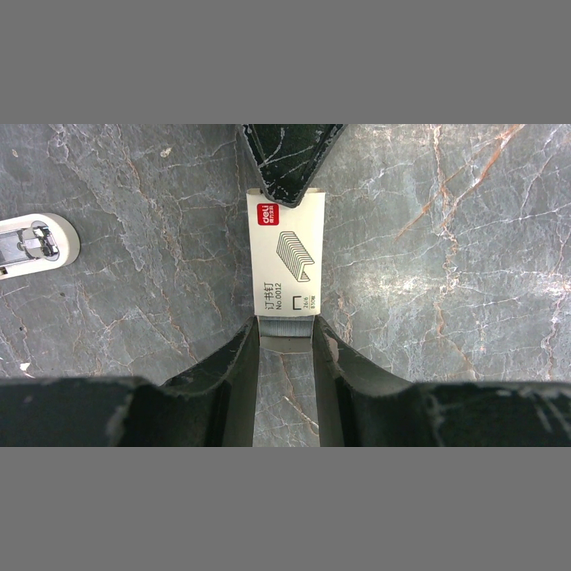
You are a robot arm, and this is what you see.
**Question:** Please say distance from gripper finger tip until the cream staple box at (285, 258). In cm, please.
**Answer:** Approximately 4.1 cm

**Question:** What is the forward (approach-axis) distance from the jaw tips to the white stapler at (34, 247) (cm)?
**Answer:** Approximately 2.3 cm

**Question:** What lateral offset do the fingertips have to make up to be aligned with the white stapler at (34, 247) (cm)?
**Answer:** 12.2 cm left

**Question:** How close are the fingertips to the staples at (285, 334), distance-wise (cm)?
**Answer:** Approximately 1.0 cm

